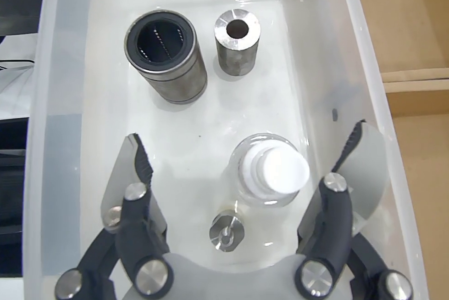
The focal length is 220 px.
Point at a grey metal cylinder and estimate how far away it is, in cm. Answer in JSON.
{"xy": [163, 50], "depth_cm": 18.2}
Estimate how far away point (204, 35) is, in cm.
23.1
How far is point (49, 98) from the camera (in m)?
0.119
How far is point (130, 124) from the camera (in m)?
0.211
